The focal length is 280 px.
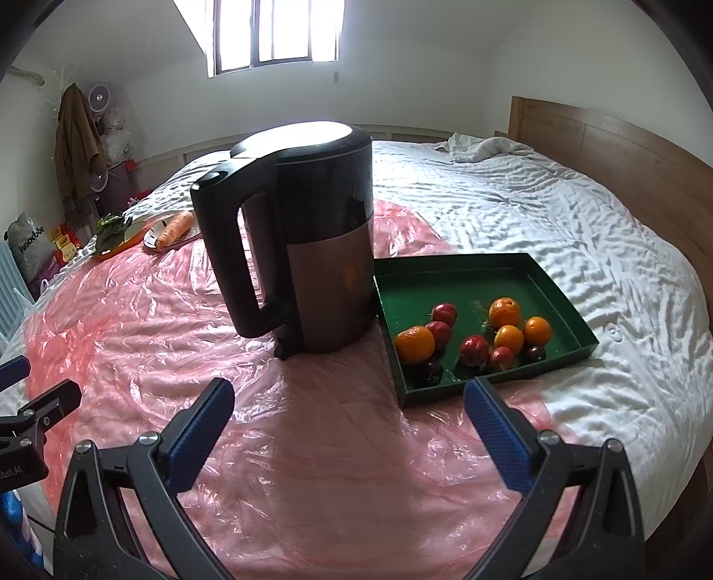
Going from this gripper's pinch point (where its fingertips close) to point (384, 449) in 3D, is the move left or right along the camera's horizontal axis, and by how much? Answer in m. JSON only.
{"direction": "right", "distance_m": 0.029}

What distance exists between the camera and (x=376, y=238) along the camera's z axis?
47.2 cm

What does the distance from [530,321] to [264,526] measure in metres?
0.36

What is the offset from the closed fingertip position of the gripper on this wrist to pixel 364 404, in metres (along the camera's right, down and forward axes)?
(0.013, 0.063, 0.117)

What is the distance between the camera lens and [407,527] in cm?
14.3

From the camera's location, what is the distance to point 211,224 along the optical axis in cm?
15.8

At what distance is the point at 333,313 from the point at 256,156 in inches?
6.91

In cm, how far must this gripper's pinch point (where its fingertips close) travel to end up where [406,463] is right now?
12.2

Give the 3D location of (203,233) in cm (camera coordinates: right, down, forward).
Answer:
(-10.0, -4.5, 16.5)

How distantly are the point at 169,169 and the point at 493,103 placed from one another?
2.62 meters

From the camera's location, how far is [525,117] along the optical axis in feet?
3.73

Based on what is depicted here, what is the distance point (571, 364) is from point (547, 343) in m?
0.05

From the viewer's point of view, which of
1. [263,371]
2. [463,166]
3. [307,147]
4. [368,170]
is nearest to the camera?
[307,147]

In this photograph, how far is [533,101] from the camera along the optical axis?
1.01 meters

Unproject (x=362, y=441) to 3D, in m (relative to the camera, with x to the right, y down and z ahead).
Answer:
(0.012, 0.120, 0.210)

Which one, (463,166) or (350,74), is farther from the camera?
(350,74)

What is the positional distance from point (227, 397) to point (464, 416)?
0.694ft

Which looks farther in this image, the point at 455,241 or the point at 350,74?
the point at 350,74

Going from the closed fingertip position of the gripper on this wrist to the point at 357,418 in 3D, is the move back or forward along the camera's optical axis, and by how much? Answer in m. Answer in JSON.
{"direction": "forward", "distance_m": 0.103}

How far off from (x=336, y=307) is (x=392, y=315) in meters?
0.10

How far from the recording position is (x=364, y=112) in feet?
5.42

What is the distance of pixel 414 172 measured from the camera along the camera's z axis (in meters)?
0.85

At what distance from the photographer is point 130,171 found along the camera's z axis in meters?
1.61

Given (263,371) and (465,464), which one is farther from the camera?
(263,371)

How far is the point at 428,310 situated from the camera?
14.07 inches

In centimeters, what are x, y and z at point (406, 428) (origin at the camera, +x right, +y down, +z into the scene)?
(5.1, 11.5, 22.1)

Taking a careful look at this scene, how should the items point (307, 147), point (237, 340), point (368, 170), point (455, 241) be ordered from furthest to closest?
point (455, 241)
point (237, 340)
point (368, 170)
point (307, 147)
